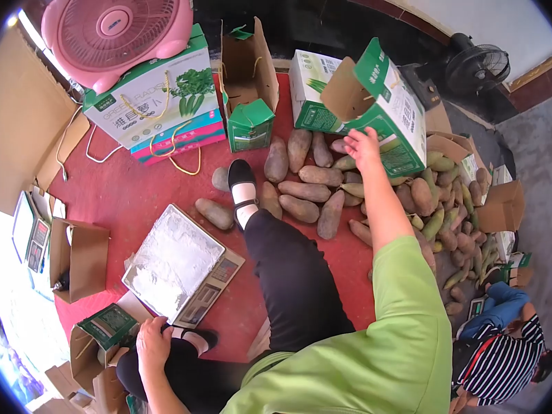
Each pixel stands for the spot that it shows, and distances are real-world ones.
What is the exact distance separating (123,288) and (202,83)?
78.3 centimetres

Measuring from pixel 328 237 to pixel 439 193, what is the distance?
0.523 m

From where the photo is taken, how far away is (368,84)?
41.4 cm

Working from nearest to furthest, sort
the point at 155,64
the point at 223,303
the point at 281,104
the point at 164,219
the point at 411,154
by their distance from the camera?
the point at 155,64 → the point at 411,154 → the point at 164,219 → the point at 223,303 → the point at 281,104

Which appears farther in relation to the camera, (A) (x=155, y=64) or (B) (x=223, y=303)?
(B) (x=223, y=303)

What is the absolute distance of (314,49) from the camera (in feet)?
2.367

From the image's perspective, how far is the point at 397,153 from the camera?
1.666 feet

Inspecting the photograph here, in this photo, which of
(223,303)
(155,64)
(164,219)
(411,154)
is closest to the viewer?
(155,64)

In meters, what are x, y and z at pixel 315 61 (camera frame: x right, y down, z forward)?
(0.152, -0.571, 0.680)

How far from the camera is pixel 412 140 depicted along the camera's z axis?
1.549 ft

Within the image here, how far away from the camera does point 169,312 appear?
558mm

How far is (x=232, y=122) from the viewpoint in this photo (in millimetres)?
522

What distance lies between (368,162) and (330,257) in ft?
1.417

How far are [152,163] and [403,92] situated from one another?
0.903 m

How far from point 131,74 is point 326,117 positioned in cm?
59.8

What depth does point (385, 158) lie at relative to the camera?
21.46 inches

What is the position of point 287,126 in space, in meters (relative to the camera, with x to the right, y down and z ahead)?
(0.043, -0.316, 0.793)

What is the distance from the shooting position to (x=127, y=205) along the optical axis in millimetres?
666

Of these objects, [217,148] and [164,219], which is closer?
[164,219]

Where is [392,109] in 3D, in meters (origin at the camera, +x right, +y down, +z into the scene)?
(0.301, -0.254, 0.446)

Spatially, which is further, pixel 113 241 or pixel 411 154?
pixel 113 241

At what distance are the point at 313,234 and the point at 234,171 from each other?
13.96 inches

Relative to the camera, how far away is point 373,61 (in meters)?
0.443
